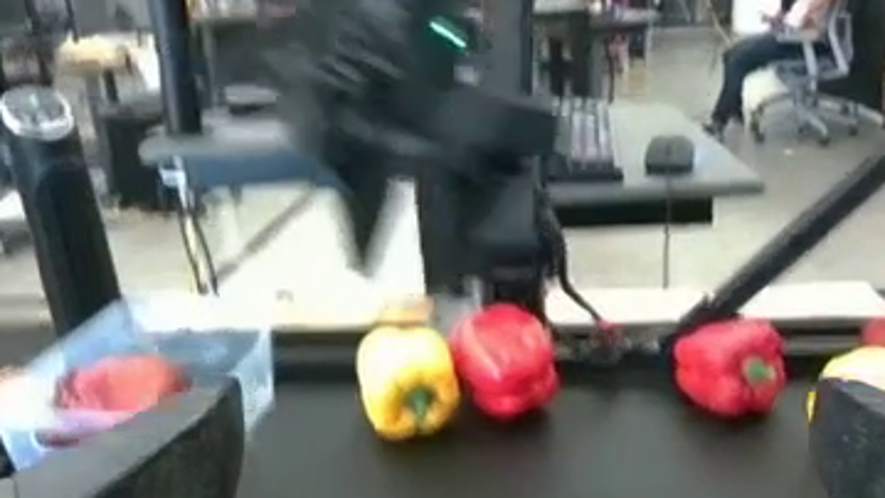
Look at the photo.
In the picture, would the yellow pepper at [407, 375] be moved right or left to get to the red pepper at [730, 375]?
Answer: right
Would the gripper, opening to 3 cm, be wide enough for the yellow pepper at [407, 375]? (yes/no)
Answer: no
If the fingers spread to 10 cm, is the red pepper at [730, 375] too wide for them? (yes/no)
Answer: no
